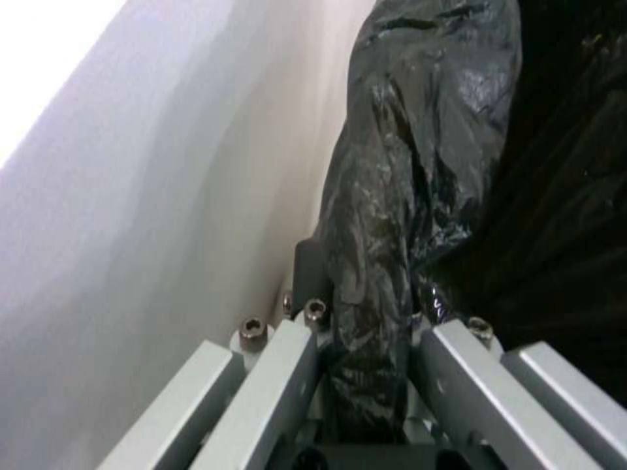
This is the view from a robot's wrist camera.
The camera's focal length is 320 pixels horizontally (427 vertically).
Tell me how far into the scene the surface at x=393, y=353 sits, measured from the camera. Use centimeters. Leave out the unit. Answer: 8.9
Determine the distance from the surface at x=406, y=99 to the surface at x=200, y=412. Use centimeters. Leave out the unit. Answer: 8.7
From the camera's point of view, is the surface at x=200, y=412 or the surface at x=406, y=99 farther away? Answer: surface at x=406, y=99
How far is the surface at x=498, y=391 from the surface at x=561, y=153 (centimeters)? Leave out the unit. Answer: 15.6
Please tell me whether the surface at x=561, y=153 or the surface at x=364, y=306 is farther from the camera. Answer: surface at x=561, y=153
Range to the surface at x=356, y=395 (centimeters)? Leave out the unit. Answer: 8.9
how far between the surface at x=356, y=395 and the surface at x=364, y=306
Use centimeters. Leave out the unit. Answer: 1.9
